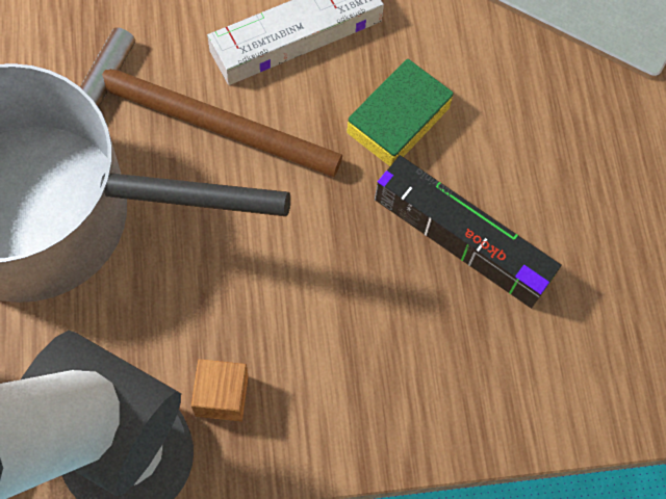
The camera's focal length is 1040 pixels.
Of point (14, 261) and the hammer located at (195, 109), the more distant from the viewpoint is the hammer located at (195, 109).
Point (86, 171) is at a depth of 105.6 cm.
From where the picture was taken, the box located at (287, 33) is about 109.1 cm away.
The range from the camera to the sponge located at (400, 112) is 106.2 cm.
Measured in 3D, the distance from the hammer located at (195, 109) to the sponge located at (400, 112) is 21.0 cm.
